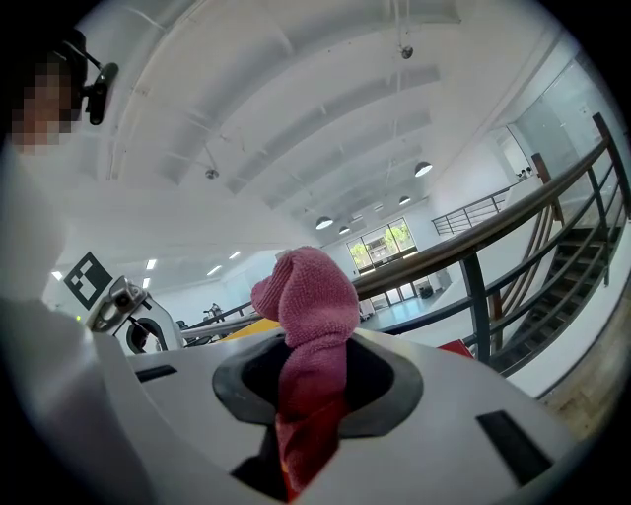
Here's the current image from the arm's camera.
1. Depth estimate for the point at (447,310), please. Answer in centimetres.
That's 41.1 cm.
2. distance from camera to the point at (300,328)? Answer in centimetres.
Looks like 6.3 cm.
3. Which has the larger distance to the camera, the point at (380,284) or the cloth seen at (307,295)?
I think the point at (380,284).
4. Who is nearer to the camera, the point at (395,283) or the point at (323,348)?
It's the point at (323,348).
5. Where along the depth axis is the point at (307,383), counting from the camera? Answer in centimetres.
6.2 cm, roughly.
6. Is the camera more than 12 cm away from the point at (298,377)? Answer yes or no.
no
